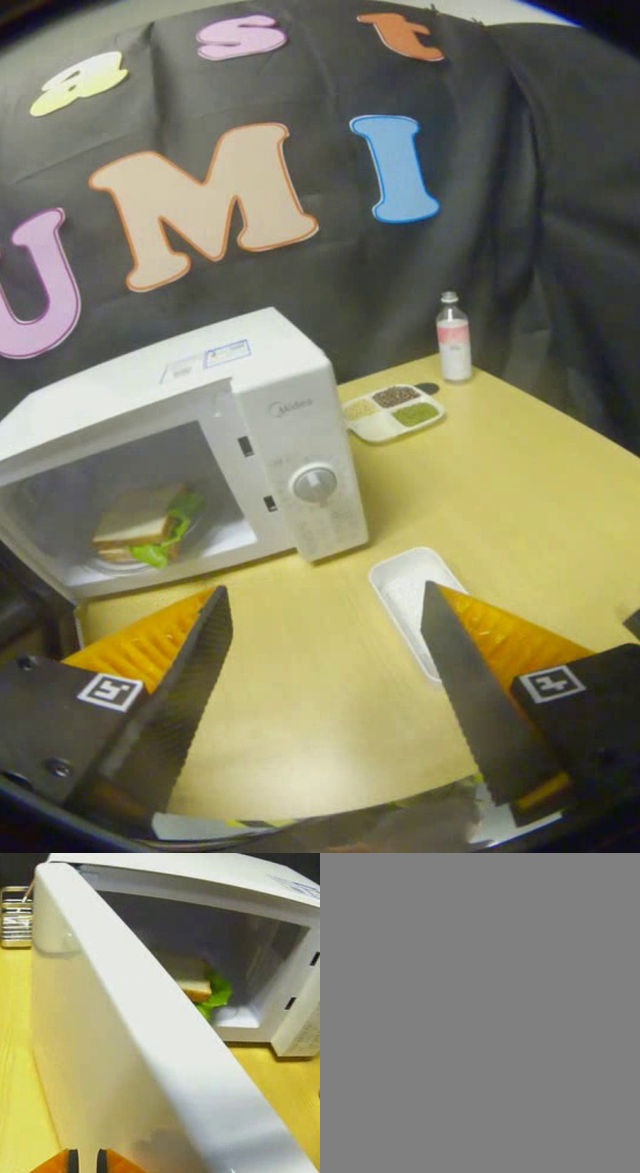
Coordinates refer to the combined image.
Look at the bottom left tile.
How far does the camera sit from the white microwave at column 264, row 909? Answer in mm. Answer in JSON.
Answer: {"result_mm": 343}
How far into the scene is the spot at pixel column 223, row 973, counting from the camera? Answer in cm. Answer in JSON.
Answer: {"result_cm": 55.4}
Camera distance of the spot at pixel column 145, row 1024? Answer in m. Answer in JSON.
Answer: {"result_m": 0.135}
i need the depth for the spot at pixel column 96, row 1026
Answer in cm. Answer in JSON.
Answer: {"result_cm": 16.8}
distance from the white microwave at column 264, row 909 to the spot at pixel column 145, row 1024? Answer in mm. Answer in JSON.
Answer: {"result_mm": 271}
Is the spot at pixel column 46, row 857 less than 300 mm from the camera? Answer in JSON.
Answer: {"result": false}
